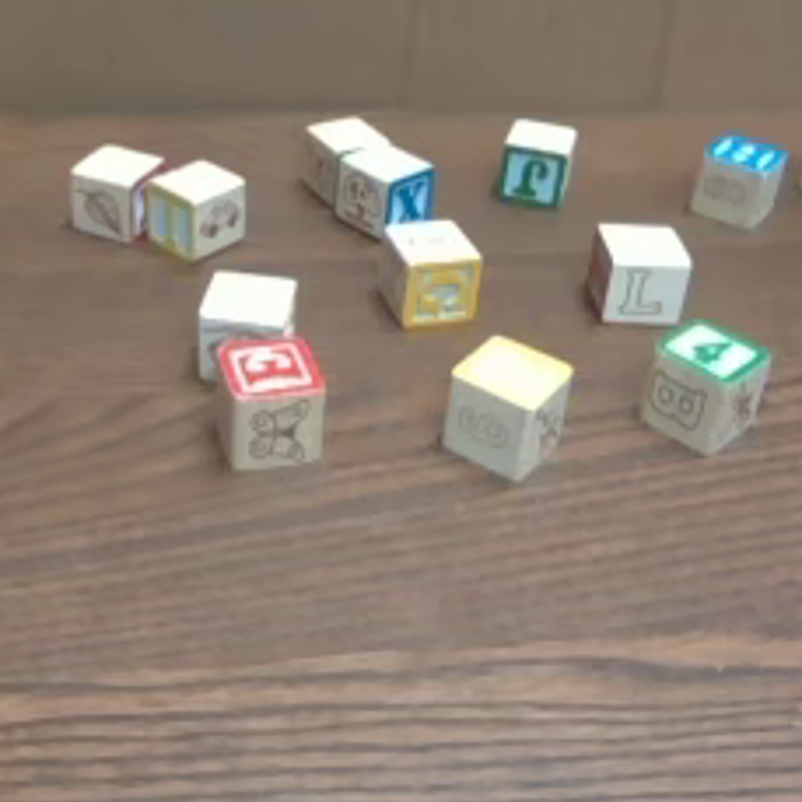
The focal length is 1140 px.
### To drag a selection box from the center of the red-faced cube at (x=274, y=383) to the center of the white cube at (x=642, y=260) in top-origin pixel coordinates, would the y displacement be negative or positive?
negative

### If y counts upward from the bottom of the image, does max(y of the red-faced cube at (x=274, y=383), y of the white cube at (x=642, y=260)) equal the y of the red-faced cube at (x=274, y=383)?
no

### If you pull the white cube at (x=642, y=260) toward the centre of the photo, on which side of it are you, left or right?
left

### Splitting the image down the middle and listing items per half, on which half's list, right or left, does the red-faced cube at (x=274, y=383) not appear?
right

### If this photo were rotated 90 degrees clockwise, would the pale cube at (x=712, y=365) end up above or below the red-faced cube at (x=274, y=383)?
below

